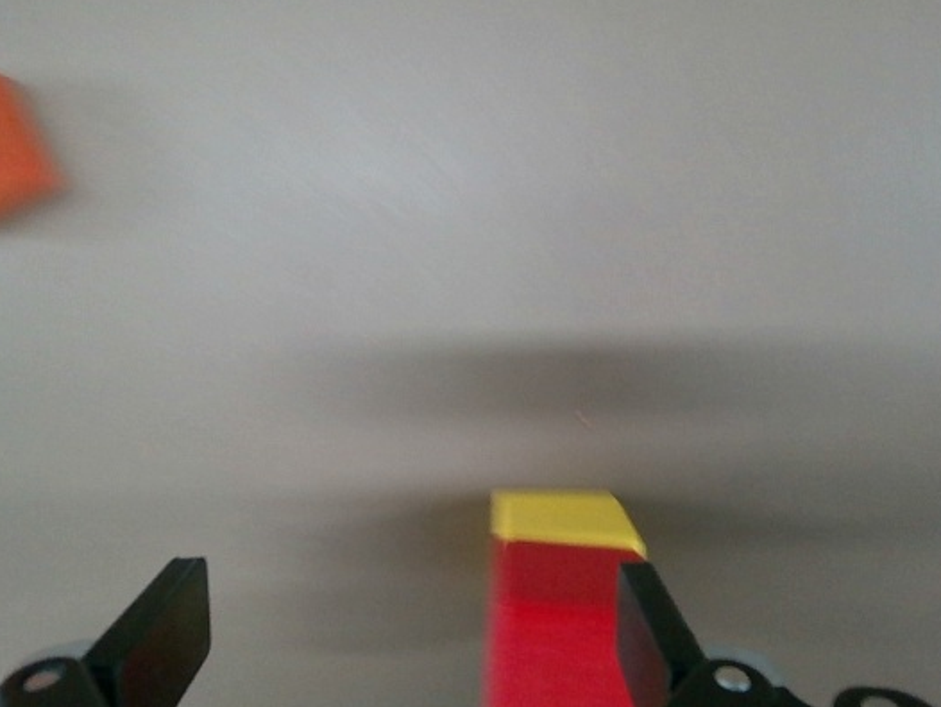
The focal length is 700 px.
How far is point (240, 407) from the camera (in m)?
0.291
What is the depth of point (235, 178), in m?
0.283
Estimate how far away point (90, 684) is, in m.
0.106
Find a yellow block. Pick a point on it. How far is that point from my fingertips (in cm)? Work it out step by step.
Where the fingertips would meet: pixel (414, 576), depth ≈ 16.4 cm
Yellow block: pixel (589, 519), depth ≈ 26.3 cm
Forward = object depth - fingertip depth = 26.3 - 16.4 = 9.9 cm
Right of the fingertips ≈ 6.0 cm
Down from the fingertips ≈ 1.6 cm
Straight-line distance = √(forward² + right² + down²) = √(9.9² + 6.0² + 1.6²) = 11.7 cm
